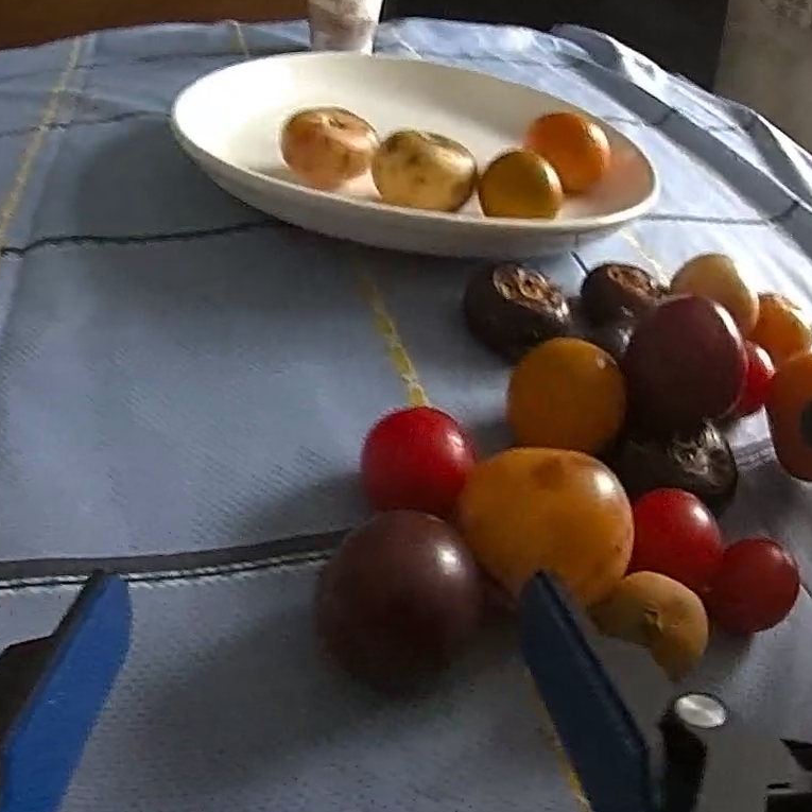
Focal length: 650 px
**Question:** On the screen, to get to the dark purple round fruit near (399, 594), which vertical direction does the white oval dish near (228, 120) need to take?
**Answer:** down

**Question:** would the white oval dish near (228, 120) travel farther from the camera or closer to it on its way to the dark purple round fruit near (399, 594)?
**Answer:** closer

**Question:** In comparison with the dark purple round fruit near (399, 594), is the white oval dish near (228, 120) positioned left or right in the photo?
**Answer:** left

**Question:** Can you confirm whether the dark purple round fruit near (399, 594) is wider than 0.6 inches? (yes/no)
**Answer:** yes

